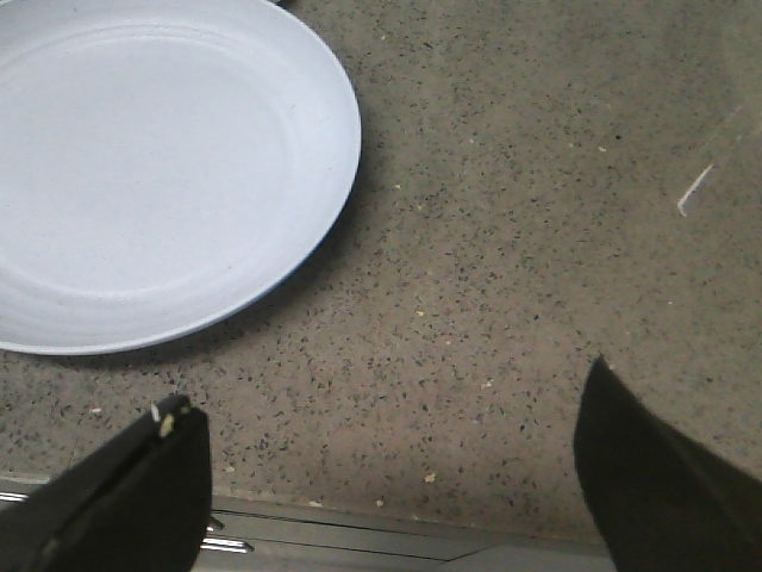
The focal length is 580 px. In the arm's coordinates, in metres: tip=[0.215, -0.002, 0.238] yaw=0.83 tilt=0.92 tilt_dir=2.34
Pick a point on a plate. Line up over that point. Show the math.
Plate: pixel (181, 134)
Spot straight below the gripper: (371, 533)
Offset right in the picture ≈ -0.099 m
Offset up in the picture ≈ 0.194 m
Picture right, in the arm's axes = (cos(yaw), sin(yaw)) = (cos(0.83), sin(0.83)) = (0.675, 0.738)
Picture up, in the arm's axes = (-sin(yaw), cos(yaw)) = (-0.738, 0.675)
Move = offset right × picture right + offset up × picture up = -0.099 × (0.675, 0.738) + 0.194 × (-0.738, 0.675) = (-0.210, 0.058) m
Goal = tip + move = (0.215, -0.002) + (-0.210, 0.058) = (0.005, 0.056) m
Length of the move = √((-0.210)² + 0.058²) = 0.218 m
Lined up to begin with (within 0.02 m)? 0.218 ≥ 0.02, so no
